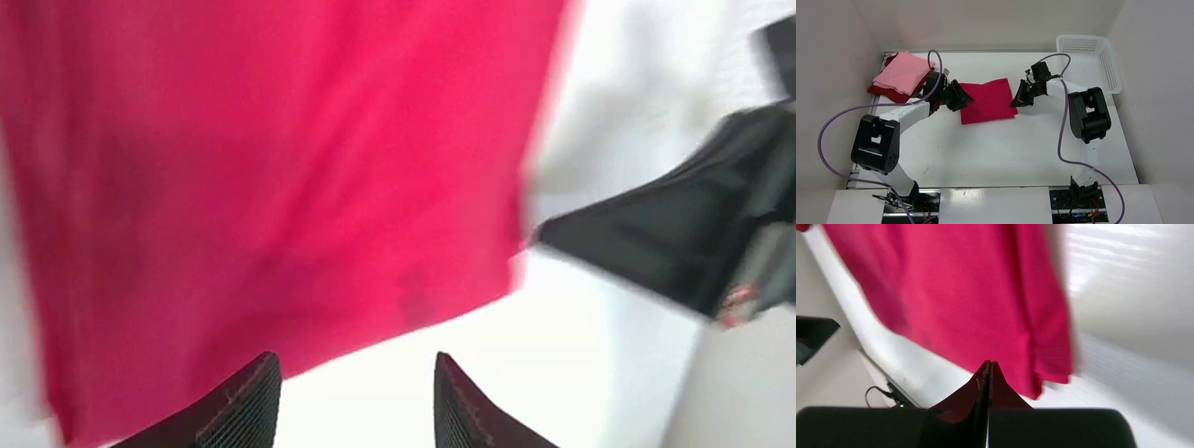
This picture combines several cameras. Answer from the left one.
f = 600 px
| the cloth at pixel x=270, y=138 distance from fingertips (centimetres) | 10 |
